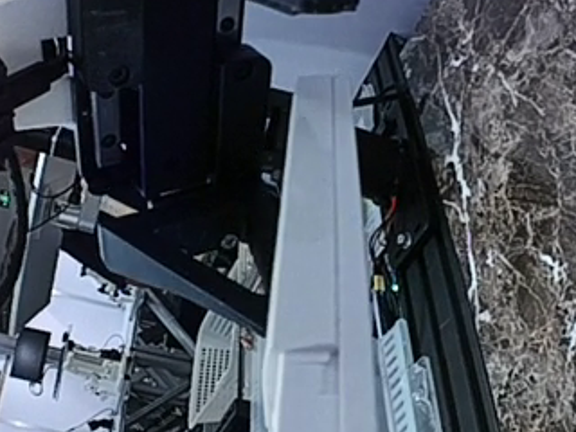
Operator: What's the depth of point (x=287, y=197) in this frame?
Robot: Depth: 0.116 meters.
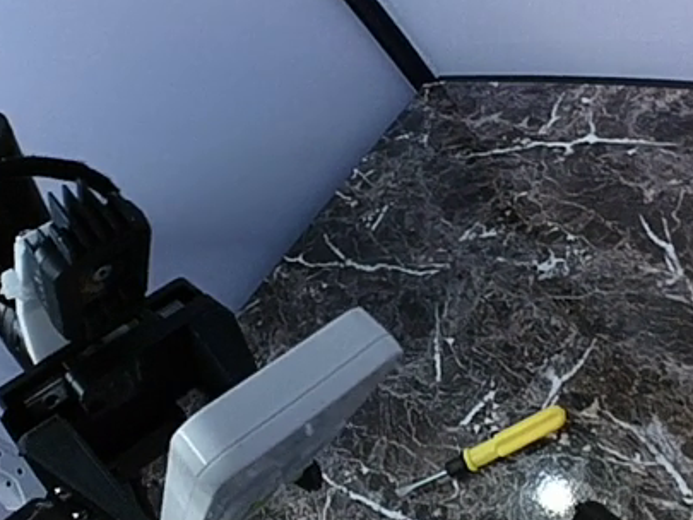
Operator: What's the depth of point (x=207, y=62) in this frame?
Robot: Depth: 0.749 meters.
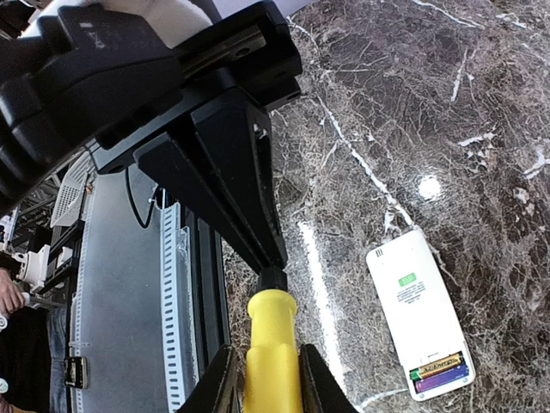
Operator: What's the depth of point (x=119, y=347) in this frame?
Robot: Depth: 0.431 meters.
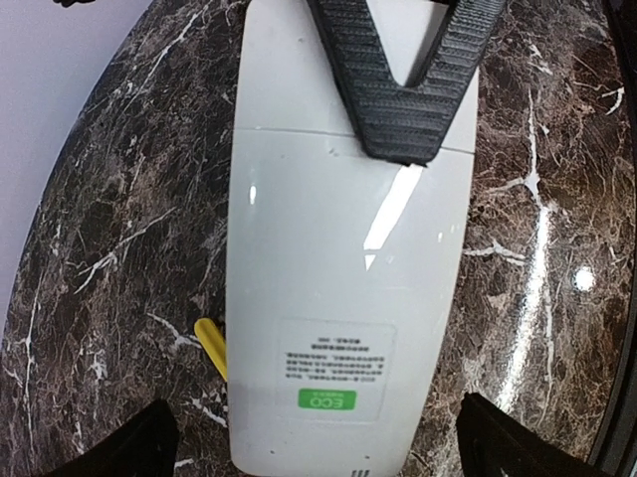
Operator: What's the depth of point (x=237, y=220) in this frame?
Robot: Depth: 0.075 meters.
